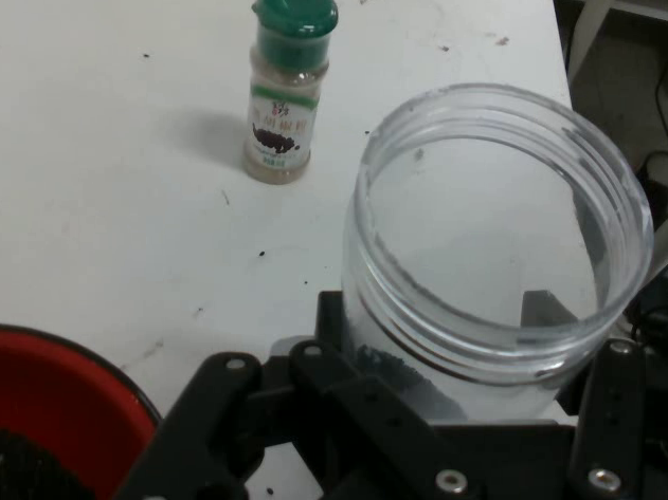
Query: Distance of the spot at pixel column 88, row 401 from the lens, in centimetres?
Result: 22.3
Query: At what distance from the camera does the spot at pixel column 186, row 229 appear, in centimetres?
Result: 33.1
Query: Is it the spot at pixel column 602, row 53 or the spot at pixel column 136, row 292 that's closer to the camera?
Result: spot at pixel column 136, row 292
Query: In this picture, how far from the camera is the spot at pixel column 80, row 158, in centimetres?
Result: 34.8
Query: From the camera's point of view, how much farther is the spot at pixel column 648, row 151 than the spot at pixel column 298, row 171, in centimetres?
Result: 87.7
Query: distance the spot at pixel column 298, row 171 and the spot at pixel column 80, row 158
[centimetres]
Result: 11.7
